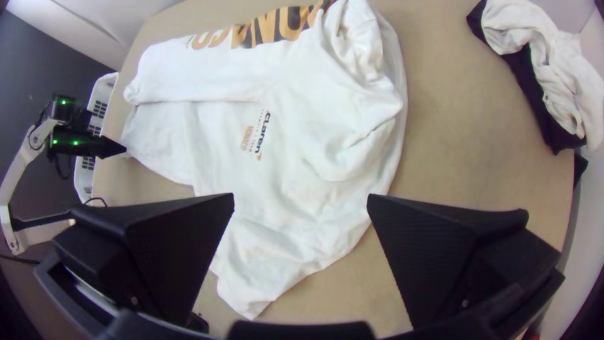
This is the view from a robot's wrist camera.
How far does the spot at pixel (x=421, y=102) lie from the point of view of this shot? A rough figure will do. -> It's about 238 mm away.
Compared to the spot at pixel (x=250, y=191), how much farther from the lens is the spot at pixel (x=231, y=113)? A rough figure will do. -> Around 45 mm deeper.
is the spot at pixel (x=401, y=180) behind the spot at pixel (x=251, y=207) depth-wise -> Nope
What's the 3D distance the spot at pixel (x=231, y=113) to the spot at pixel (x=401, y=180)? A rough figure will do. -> Close to 258 mm.
